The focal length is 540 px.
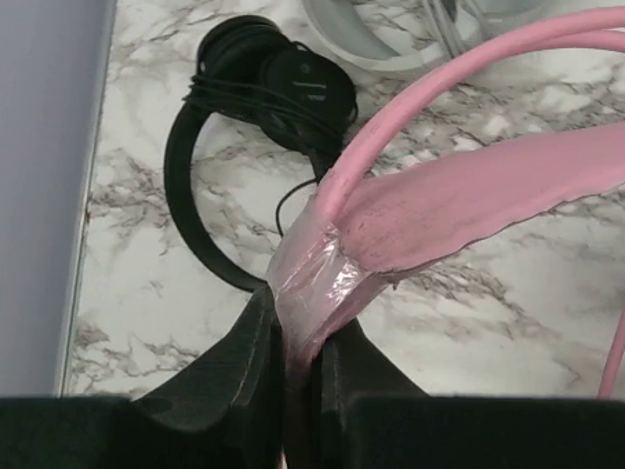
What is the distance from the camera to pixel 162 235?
451 millimetres

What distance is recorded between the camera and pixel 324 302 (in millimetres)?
109

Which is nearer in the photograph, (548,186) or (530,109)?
(548,186)

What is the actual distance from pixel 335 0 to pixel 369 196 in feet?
0.915

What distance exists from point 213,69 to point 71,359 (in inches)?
11.42

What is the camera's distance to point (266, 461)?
0.077 m

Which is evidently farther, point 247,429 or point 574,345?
point 574,345

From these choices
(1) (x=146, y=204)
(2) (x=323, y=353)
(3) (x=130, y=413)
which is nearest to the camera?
(3) (x=130, y=413)

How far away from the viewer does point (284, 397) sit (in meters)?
0.102

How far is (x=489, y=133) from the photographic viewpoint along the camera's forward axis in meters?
0.342

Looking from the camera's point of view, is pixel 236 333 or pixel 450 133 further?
pixel 450 133

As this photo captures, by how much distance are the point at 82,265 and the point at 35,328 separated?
0.081 meters

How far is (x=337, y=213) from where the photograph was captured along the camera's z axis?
12.6 cm

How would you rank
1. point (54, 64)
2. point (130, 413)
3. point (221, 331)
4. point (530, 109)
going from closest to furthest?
1. point (130, 413)
2. point (530, 109)
3. point (221, 331)
4. point (54, 64)

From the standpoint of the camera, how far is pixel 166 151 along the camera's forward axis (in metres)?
0.415

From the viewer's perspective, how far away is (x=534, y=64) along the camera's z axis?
1.098ft

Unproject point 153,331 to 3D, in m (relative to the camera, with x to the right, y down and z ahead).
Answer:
(-0.129, 0.079, 0.443)

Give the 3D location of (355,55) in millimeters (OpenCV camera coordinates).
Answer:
(27, -114, 343)

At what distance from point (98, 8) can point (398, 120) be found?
526 mm

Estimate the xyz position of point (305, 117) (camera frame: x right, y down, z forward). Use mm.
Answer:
(-4, -72, 336)

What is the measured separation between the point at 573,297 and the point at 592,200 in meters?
0.058

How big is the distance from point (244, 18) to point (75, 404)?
367 mm

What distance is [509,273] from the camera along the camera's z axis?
327 millimetres
